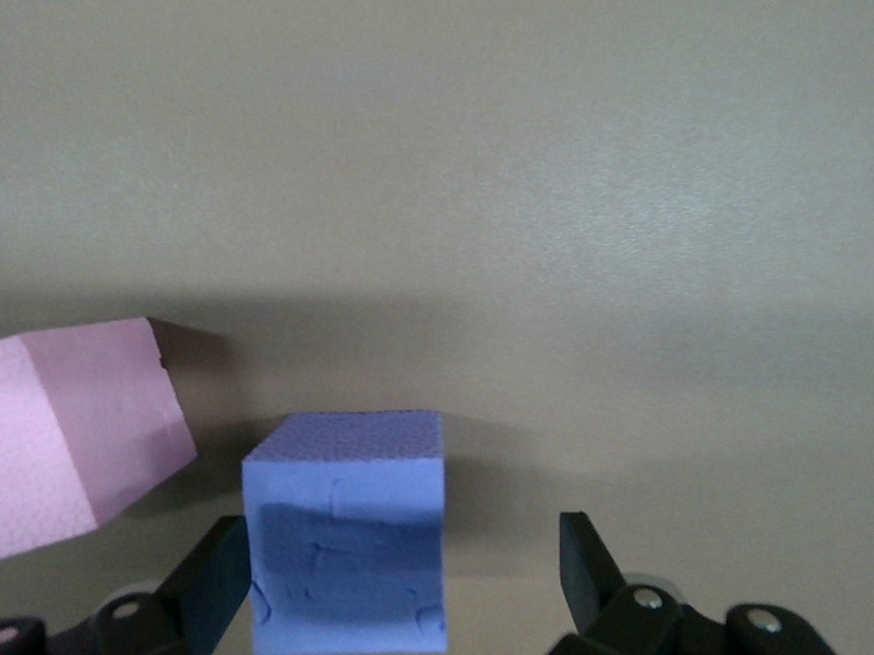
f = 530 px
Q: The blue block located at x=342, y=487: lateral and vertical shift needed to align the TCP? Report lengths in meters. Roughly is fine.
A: 0.02 m left; 0.01 m up.
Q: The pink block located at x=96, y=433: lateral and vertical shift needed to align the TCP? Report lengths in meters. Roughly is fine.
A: 0.10 m left; 0.03 m up.
